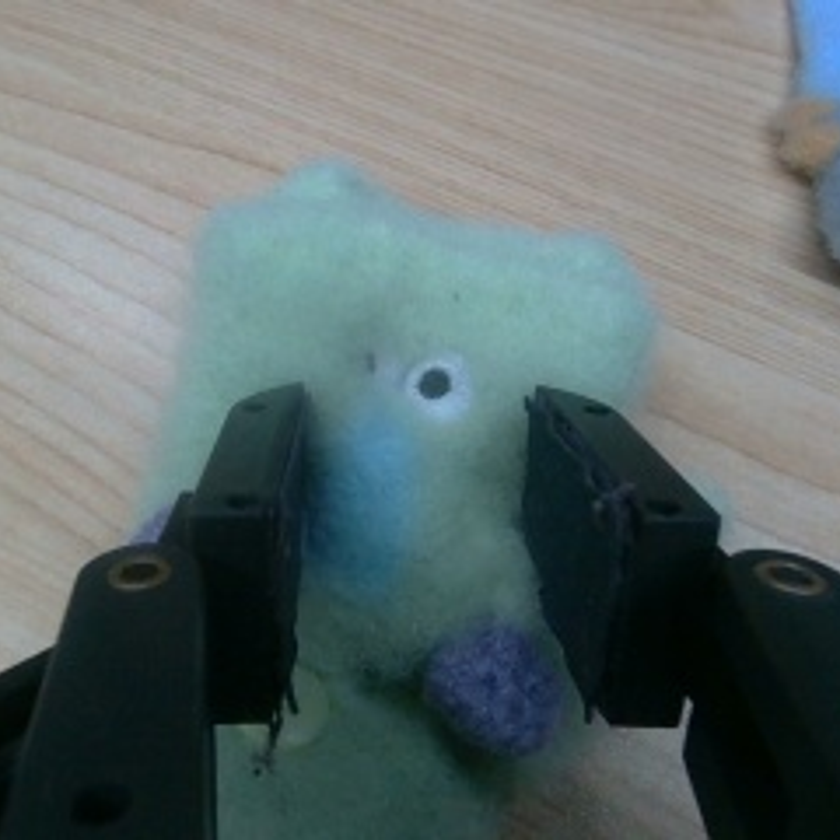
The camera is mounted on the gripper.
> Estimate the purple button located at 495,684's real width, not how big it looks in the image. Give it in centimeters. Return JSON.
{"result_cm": 1.3}
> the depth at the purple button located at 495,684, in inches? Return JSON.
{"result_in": 3.2}
